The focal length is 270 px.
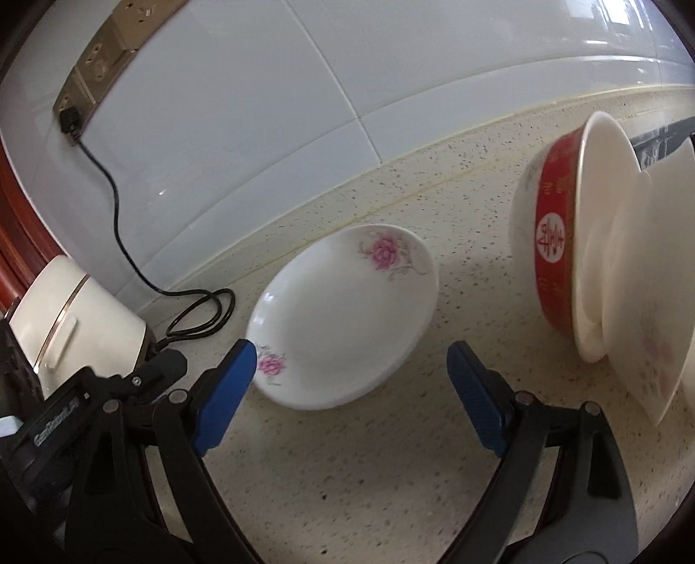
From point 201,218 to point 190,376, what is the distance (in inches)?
7.24

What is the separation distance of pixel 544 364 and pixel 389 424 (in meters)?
0.090

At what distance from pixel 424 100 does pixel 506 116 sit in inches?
3.71

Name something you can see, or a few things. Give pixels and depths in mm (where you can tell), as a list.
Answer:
- red-banded bowl [560,242]: 66 mm
- wall socket [83,87]

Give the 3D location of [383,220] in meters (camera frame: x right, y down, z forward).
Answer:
(0.032, -0.054, 0.260)

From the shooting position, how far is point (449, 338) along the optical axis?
149 millimetres

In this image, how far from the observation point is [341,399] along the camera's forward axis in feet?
0.460

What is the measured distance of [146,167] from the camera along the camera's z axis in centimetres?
22.9

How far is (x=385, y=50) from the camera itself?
17.7 centimetres

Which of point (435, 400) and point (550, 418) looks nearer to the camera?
point (550, 418)

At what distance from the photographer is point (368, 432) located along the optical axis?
5.22 inches

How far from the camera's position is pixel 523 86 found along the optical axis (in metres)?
0.186

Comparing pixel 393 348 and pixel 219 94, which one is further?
pixel 219 94

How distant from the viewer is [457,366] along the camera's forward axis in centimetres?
9.6

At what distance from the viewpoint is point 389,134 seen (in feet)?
0.770

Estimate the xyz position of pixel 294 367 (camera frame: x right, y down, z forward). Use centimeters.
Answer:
(-4.0, 6.6, 18.3)

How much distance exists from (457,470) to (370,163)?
26.2 cm

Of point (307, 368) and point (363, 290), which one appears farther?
point (363, 290)
